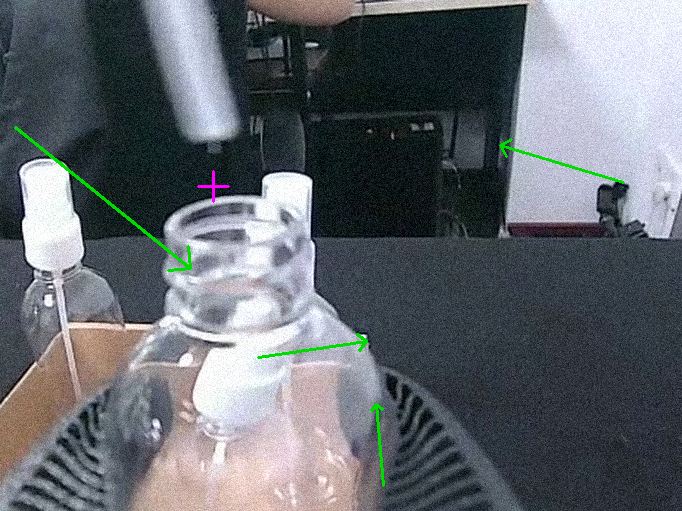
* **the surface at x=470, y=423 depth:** 31.0 cm.
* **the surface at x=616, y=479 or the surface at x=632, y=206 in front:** The surface at x=616, y=479.
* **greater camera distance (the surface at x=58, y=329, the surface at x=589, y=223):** The surface at x=589, y=223.
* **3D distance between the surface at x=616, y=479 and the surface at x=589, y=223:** 153.6 cm.
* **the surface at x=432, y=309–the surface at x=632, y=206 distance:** 134.9 cm.
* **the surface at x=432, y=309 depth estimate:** 38.4 cm.
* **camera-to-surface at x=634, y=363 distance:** 33.9 cm.
